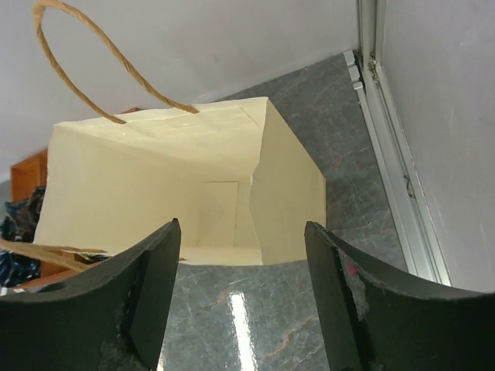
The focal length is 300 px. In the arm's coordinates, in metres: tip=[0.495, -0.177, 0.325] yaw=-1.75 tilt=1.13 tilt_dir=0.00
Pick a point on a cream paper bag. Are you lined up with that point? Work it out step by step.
Cream paper bag: pixel (155, 185)
Spot straight below the gripper: (276, 236)
Offset right in the picture ≈ -0.187 m
Offset up in the picture ≈ 0.078 m
Picture right, in the arm's axes = (cos(yaw), sin(yaw)) = (cos(-1.75), sin(-1.75)) = (-0.178, -0.984)
Picture up, in the arm's axes = (-sin(yaw), cos(yaw)) = (0.984, -0.178)
Move = offset right × picture right + offset up × picture up = -0.187 × (-0.178, -0.984) + 0.078 × (0.984, -0.178) = (0.110, 0.170) m
Target = tip + move = (0.495, -0.177) + (0.110, 0.170) = (0.605, -0.007) m
Distance to move = √(0.110² + 0.170²) = 0.202 m
Lined up (within 0.02 m)? 0.202 ≥ 0.02, so no
